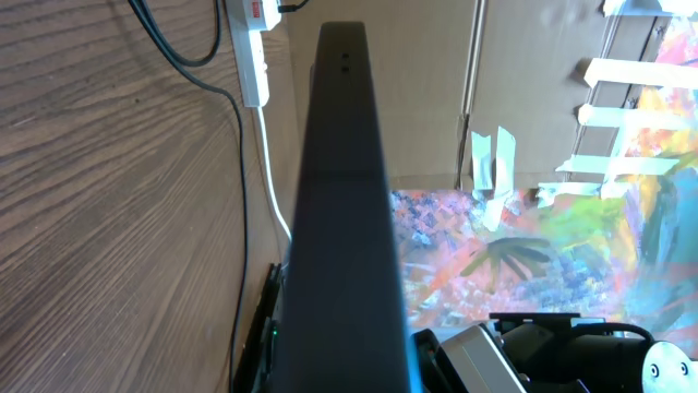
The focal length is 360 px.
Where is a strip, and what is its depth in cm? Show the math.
Location: (587, 164)
Edge pixels: (564, 163), (671, 167)
Span in the image = sqrt((671 - 564)^2 + (167 - 163)^2) = 107 px
Physical span ≈ 30.8 cm
Distance from the camera = focal length * physical span / span in the image = 360 * 30.8 / 107 = 103.6 cm
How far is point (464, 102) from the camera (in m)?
0.901
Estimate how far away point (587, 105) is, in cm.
90.5
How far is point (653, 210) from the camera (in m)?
1.069
